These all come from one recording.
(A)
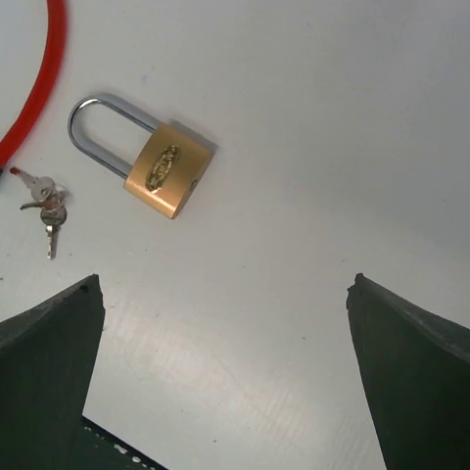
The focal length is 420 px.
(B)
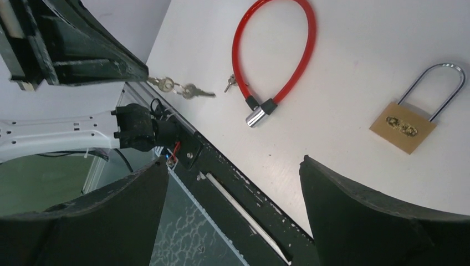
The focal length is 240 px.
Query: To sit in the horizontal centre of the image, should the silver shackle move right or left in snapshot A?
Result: Right
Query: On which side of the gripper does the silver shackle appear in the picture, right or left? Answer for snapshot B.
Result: Right
